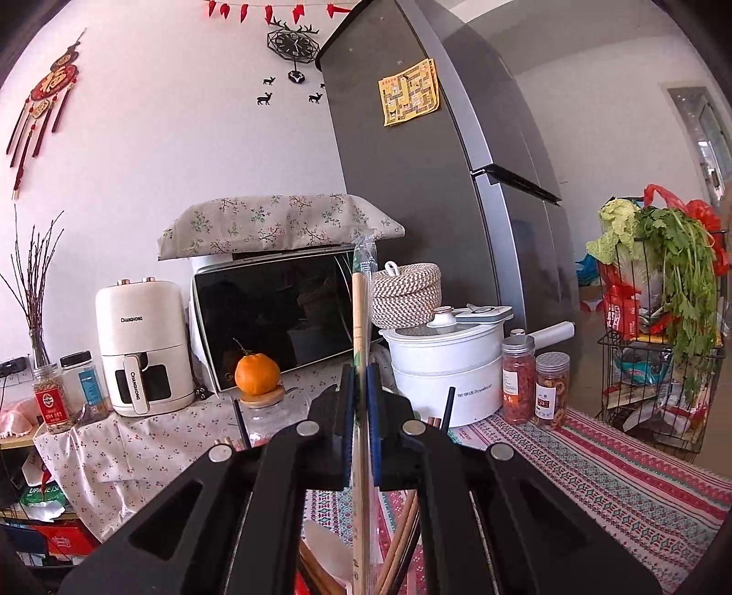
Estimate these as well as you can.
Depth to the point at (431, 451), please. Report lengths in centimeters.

6.6 cm

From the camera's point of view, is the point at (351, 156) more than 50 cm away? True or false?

true

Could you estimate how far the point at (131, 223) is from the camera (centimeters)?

64.0 cm

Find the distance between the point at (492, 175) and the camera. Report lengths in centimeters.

60.4 cm

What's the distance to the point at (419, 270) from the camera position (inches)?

21.2 in

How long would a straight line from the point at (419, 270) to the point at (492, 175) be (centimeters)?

34.5 cm

